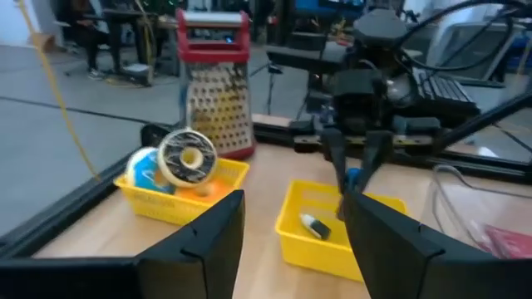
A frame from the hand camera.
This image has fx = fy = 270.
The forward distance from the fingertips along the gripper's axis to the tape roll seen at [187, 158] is 25.5 cm.
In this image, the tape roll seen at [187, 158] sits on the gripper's left.
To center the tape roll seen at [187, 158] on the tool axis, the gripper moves 12.5 cm to the left and 8.1 cm down.
